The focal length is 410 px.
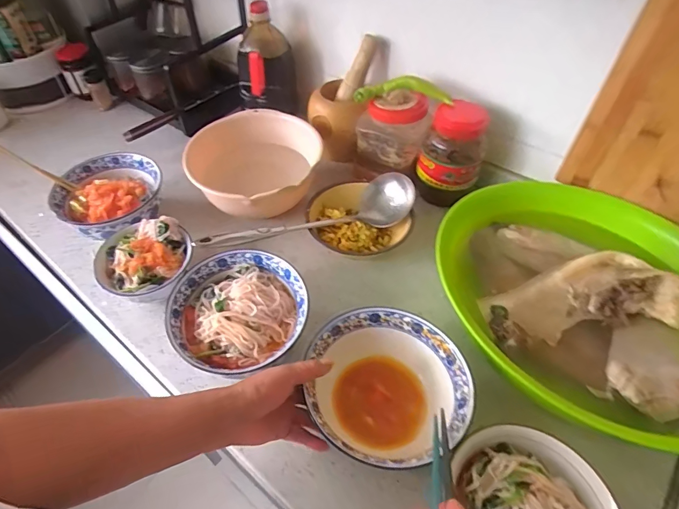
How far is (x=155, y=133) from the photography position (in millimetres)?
767

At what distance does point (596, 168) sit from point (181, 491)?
111.3cm

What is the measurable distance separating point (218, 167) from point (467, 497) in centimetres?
58.9

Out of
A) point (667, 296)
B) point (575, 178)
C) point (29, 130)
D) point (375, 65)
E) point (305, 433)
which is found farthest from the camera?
point (29, 130)

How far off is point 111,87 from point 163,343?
67.3 cm

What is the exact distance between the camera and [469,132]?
2.064 ft

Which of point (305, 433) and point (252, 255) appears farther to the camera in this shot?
point (252, 255)

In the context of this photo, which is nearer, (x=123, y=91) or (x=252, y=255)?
(x=252, y=255)

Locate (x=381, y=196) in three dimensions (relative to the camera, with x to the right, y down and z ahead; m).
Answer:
(0.060, -0.090, 0.644)

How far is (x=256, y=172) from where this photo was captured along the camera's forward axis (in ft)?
2.395

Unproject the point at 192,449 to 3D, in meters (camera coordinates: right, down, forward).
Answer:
(-0.134, 0.178, 0.365)

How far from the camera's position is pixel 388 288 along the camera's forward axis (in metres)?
0.631

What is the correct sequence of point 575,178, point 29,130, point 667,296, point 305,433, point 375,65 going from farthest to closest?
point 29,130 > point 375,65 > point 575,178 > point 667,296 > point 305,433

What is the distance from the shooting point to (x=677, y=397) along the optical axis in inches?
17.75

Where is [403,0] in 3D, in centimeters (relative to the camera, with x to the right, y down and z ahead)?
(17.0, -69.8, 115.4)

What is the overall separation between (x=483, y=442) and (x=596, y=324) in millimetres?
216

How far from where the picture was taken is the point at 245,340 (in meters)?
0.476

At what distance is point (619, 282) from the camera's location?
531 mm

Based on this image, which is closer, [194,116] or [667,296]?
[667,296]

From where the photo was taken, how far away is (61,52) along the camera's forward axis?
846 mm

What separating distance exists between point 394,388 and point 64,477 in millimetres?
340

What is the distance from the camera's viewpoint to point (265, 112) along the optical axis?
0.716m

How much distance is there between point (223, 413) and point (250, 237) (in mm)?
249
